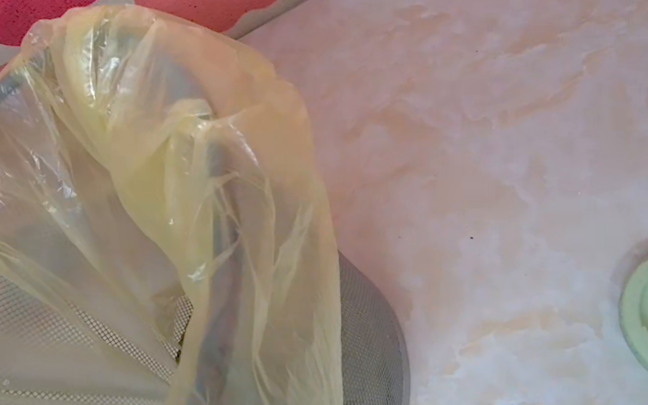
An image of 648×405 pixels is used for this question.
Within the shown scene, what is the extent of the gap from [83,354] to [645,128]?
395 mm

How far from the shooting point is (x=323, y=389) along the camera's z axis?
0.512ft

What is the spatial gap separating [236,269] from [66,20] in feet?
0.457

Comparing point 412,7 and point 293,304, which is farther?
point 412,7

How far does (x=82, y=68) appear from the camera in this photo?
0.625ft

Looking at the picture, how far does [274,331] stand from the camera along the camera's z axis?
14.2 centimetres

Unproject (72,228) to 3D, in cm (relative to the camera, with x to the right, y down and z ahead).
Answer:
(-15.2, 1.4, 27.3)

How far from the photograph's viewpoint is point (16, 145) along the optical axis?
9.29 inches

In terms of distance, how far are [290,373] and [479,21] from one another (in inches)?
14.94

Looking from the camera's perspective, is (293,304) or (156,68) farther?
(156,68)

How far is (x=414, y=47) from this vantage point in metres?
0.466

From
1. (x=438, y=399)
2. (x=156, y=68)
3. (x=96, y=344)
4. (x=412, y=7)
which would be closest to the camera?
(x=156, y=68)

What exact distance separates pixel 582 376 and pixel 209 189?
0.285 metres

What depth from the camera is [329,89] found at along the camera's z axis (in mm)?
487

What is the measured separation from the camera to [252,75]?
0.562 ft

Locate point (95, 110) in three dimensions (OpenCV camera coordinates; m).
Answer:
(-0.099, -0.038, 0.197)

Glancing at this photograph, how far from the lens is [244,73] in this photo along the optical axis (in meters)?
0.169

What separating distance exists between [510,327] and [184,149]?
0.278 meters

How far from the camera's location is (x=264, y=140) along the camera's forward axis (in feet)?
0.499

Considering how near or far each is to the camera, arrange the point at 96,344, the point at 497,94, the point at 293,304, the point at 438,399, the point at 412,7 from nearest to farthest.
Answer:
the point at 293,304, the point at 96,344, the point at 438,399, the point at 497,94, the point at 412,7

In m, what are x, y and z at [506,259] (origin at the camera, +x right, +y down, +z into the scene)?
(0.118, 0.036, 0.376)

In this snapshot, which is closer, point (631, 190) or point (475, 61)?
point (631, 190)

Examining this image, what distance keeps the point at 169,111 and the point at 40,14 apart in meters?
0.471
